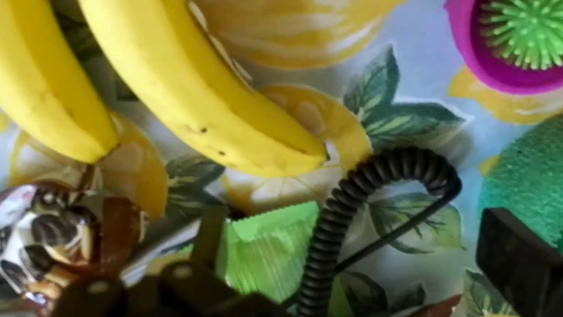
**depth from camera for the surface at (406,303)
Give it in cm. Just the number.**
27.2

**I'm trying to tell which is farther from the camera, the magenta cup at (462,25) or the coil at (325,232).**
coil

**Straight-line distance, the coil at (325,232) to the magenta cup at (462,25)? Give it in cm. Just the number.**
10.6

**Guess how far the surface at (223,179) is from the lens. Give it in cm. Just the number.**
22.8

**What is the distance between the surface at (268,190) and the surface at (14,254), measured point to point? Give it in cm. Just the number.**
11.7

**How far away from the viewer does the surface at (422,249) sit? Give it in cm. Just the number.**
25.0

**What's the 3D distance the surface at (432,307) to the surface at (422,249)? Give it in cm. Just the number.**
2.9

**Estimate, in the real 3D scene, the distance from the surface at (223,179) to the surface at (113,170). Give it in cm. Just the number.**
5.3

